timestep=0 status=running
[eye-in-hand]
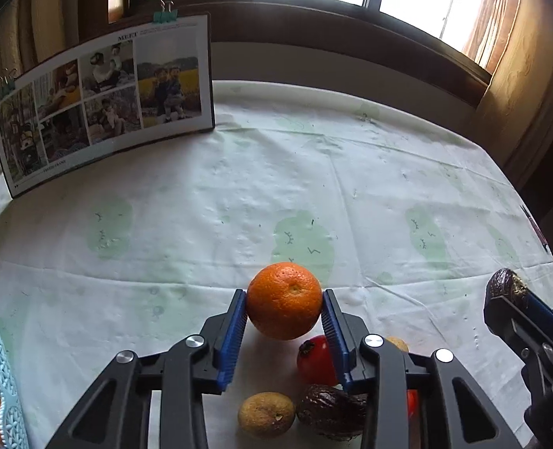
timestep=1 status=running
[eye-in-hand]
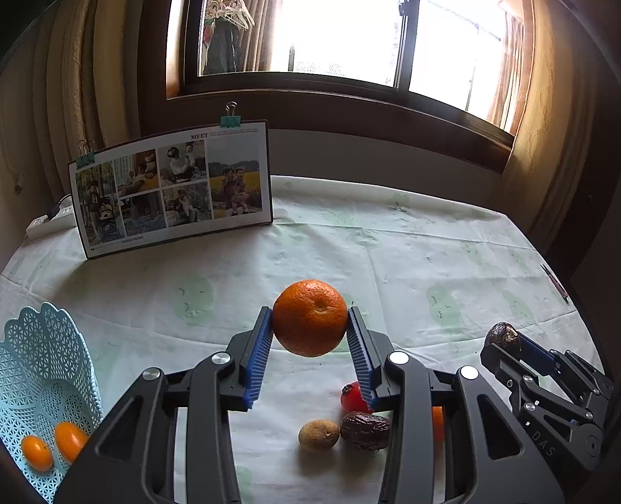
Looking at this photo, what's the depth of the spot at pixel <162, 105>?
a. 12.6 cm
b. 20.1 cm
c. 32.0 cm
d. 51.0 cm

d.

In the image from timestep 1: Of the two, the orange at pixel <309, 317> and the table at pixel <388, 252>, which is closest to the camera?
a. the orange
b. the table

a.

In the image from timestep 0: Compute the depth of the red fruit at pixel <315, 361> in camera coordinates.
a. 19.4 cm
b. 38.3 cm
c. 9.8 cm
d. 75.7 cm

c.

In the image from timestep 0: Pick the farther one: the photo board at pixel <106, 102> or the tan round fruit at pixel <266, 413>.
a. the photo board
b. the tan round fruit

a.

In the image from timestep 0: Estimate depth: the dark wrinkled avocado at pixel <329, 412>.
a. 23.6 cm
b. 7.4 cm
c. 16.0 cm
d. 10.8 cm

b.

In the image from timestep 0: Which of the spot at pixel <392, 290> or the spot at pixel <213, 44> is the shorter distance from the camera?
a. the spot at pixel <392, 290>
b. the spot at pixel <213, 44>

a.

